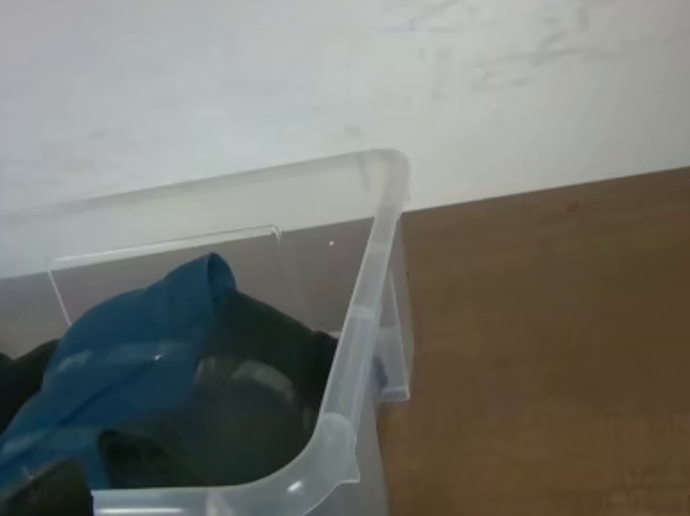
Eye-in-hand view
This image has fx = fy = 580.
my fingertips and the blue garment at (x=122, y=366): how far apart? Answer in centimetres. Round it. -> 28 cm.
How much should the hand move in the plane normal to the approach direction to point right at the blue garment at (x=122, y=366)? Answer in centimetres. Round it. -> 14 cm to the left, 12 cm down.
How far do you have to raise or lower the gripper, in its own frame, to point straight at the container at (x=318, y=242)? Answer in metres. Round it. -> 0.08 m down.
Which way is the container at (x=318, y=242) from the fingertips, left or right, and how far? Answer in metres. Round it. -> 0.04 m to the left.
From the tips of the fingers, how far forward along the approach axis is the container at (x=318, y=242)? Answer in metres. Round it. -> 0.31 m.
